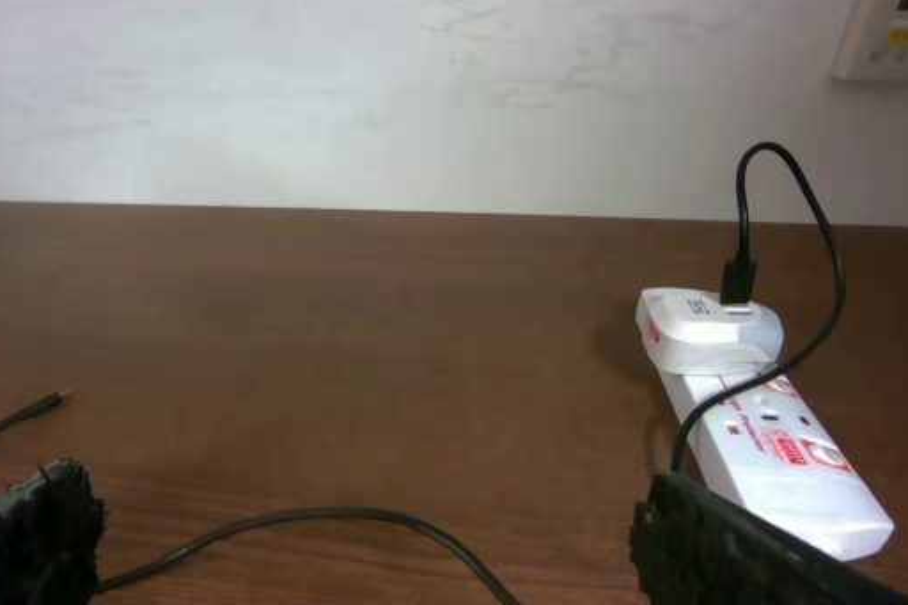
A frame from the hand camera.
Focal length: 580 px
[request] tcp to the socket located at (x=777, y=455) along the approach axis, how far
A rough figure will do.
[reply] 15 centimetres.
[request] Could you work out how far sideways the hand must move to line up with the socket located at (x=777, y=455)? A rough figure will do.
[reply] 20 centimetres right.
